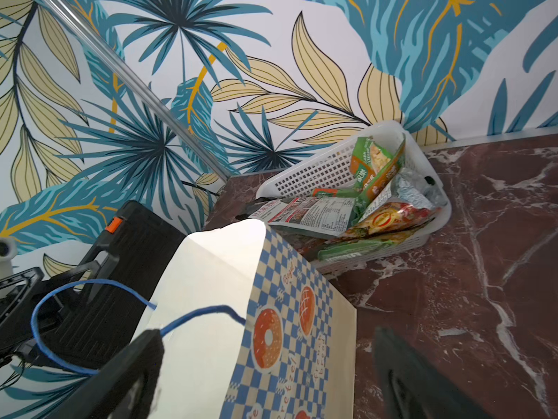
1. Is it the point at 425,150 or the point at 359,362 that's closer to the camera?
the point at 359,362
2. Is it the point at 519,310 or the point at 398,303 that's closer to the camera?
the point at 519,310
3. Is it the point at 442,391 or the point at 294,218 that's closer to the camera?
the point at 442,391
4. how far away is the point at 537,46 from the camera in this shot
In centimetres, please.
37.4 cm
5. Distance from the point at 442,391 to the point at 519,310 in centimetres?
38.7 cm
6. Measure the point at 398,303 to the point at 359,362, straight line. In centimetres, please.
11.0 cm
